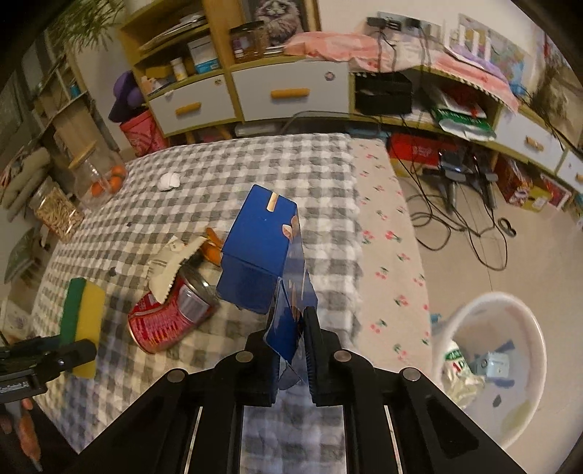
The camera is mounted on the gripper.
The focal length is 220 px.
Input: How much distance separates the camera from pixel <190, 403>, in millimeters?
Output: 58
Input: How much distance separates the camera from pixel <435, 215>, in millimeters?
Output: 603
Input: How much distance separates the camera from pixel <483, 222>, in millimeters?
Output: 563
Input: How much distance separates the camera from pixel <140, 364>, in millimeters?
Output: 177
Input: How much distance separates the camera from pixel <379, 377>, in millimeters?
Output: 67
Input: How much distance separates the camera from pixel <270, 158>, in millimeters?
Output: 316
